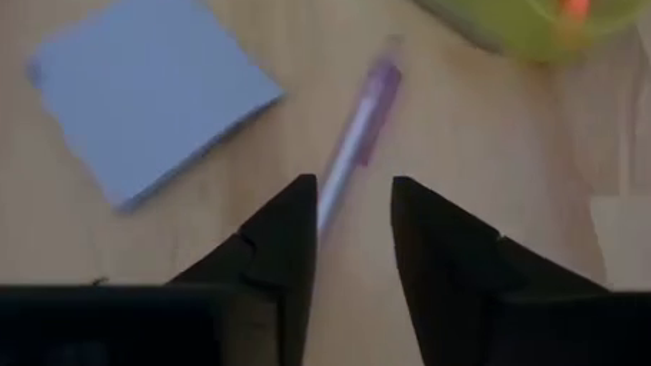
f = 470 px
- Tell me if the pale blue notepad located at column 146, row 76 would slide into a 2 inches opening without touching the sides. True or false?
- False.
